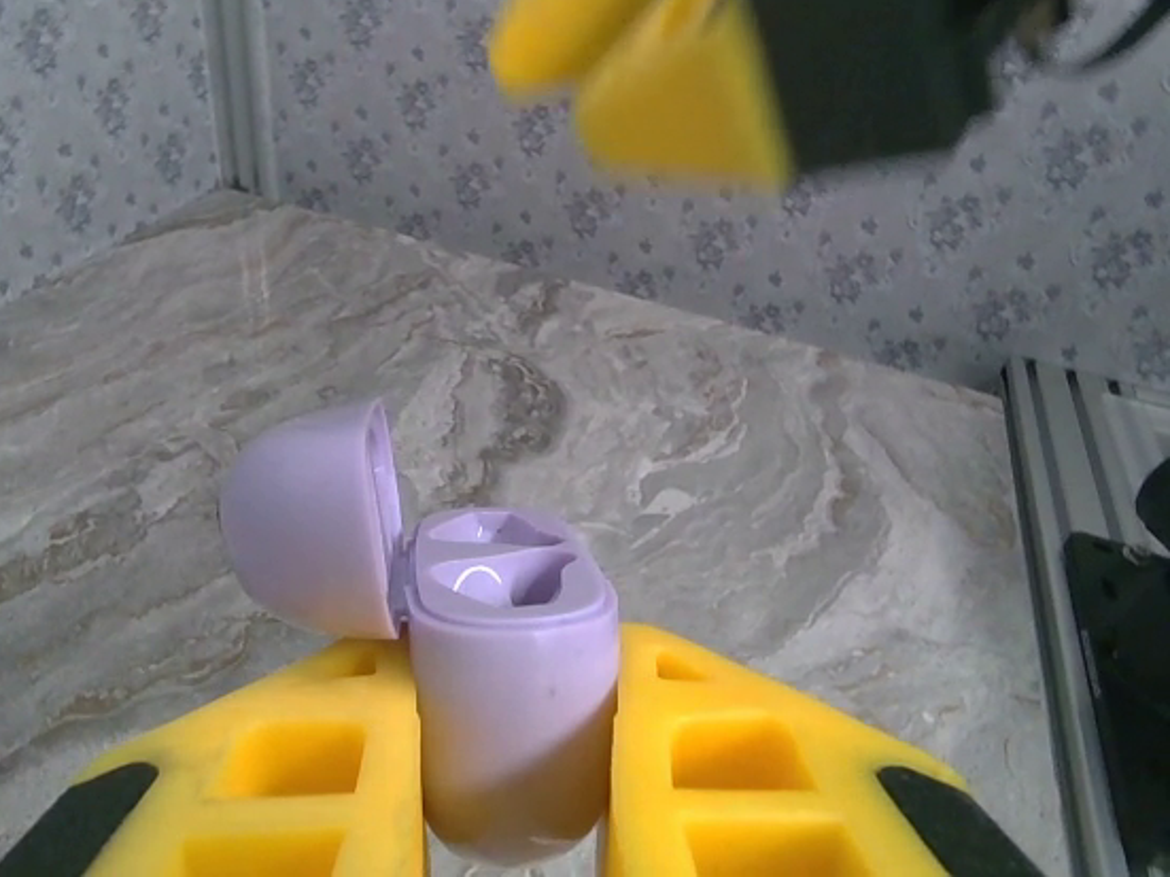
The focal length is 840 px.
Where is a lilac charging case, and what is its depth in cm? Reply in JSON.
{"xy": [540, 621], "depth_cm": 7.2}
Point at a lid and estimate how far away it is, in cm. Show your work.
Pixel: (308, 510)
Endpoints: (300, 418), (322, 631)
Apparent size = sqrt((322 - 300)**2 + (631 - 418)**2) = 214 px
Real size ~ 2.0 cm
Distance = focal length * real size / apparent size = 840 * 2.0 / 214 = 7.9 cm
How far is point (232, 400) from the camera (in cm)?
54.7
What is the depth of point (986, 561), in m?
0.479
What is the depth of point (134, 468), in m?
0.487
